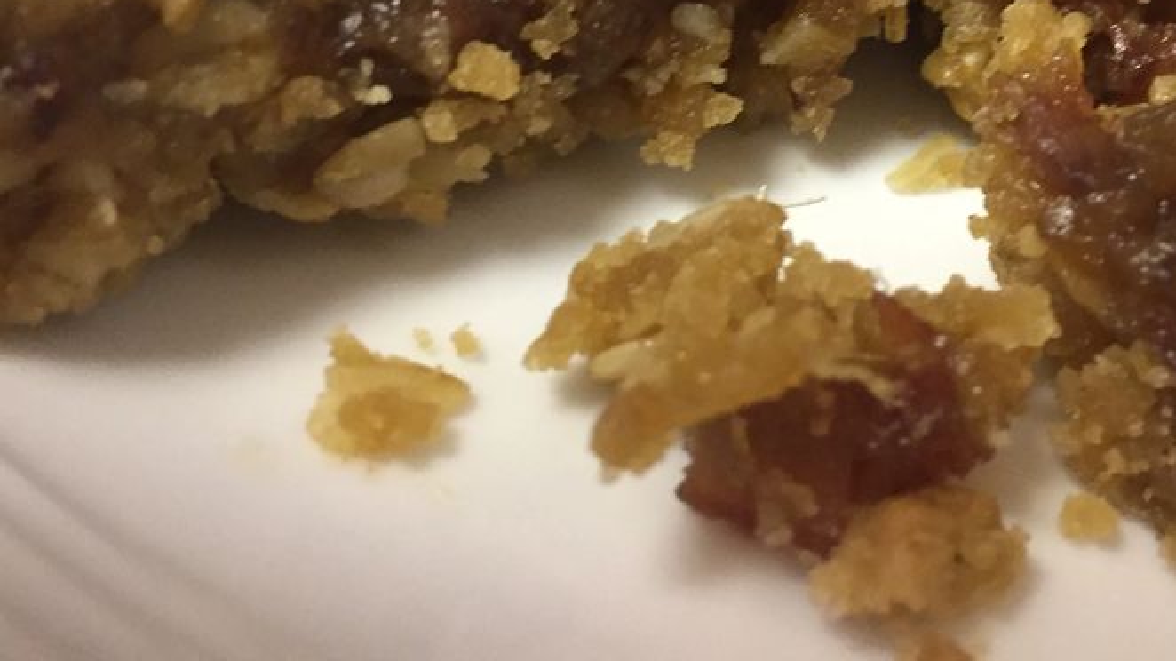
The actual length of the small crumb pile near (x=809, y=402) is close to 1.3 inches.
